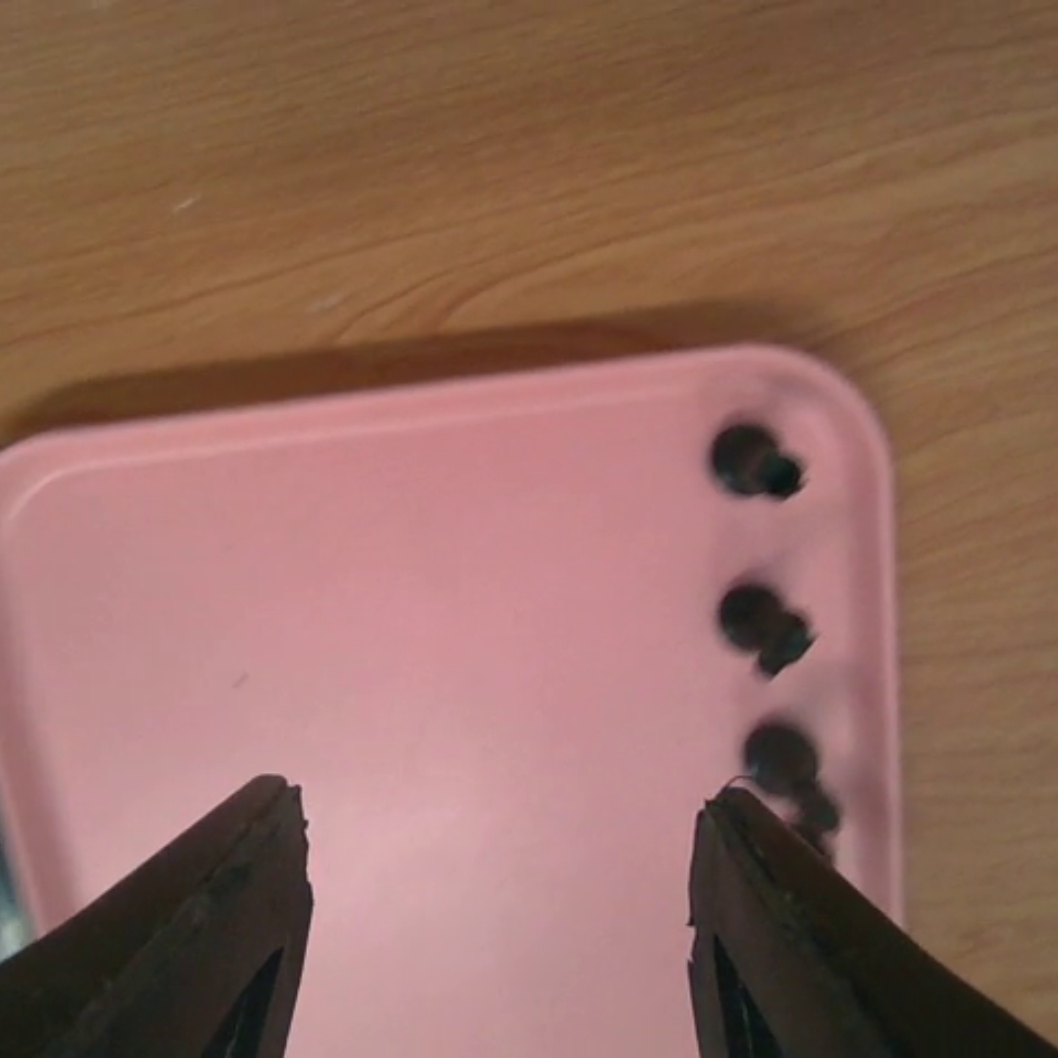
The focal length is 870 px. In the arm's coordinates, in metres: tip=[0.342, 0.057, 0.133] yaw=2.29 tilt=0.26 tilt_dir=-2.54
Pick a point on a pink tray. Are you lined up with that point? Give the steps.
Pink tray: at (424, 605)
Where the gripper would land: (494, 574)
Gap right in the picture ~ -0.017 m
Gap up in the picture ~ -0.008 m
Picture right, in the arm's axes = (cos(yaw), sin(yaw)) = (cos(2.29), sin(2.29)) = (-0.659, 0.752)
Picture up, in the arm's axes = (-sin(yaw), cos(yaw)) = (-0.752, -0.659)
Move = gap right * picture right + gap up * picture up = -0.017 * (-0.659, 0.752) + (-0.008) * (-0.752, -0.659) = (0.017, -0.008) m
Goal = tip + move = (0.342, 0.057) + (0.017, -0.008) = (0.359, 0.049) m
Length of the move = sqrt(0.017**2 + (-0.008)**2) = 0.019 m
Lined up (within 0.02 m)? 0.019 < 0.02, so yes
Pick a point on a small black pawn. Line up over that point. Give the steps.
Small black pawn: at (748, 461)
Where the gripper would land: (494, 574)
Gap right in the picture ~ 0.058 m
Gap up in the picture ~ 0.029 m
Picture right, in the arm's axes = (cos(yaw), sin(yaw)) = (cos(2.29), sin(2.29)) = (-0.659, 0.752)
Picture up, in the arm's axes = (-sin(yaw), cos(yaw)) = (-0.752, -0.659)
Move = gap right * picture right + gap up * picture up = 0.058 * (-0.659, 0.752) + 0.029 * (-0.752, -0.659) = (-0.060, 0.025) m
Goal = tip + move = (0.342, 0.057) + (-0.060, 0.025) = (0.282, 0.082) m
Length of the move = sqrt((-0.060)**2 + 0.025**2) = 0.065 m
Already lined up (within 0.02 m)? 0.065 >= 0.02, so no
